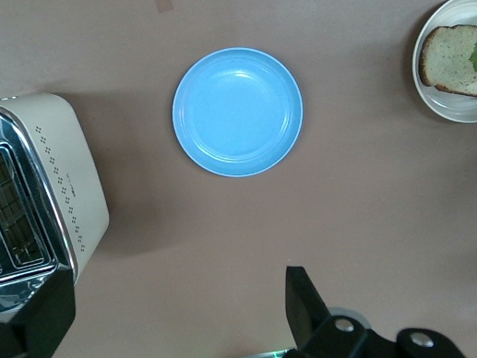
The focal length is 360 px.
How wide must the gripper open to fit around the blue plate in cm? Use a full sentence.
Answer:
In reality, the blue plate is 19.8 cm wide.
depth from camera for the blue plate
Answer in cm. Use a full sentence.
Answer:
The distance from the camera to the blue plate is 55.7 cm.
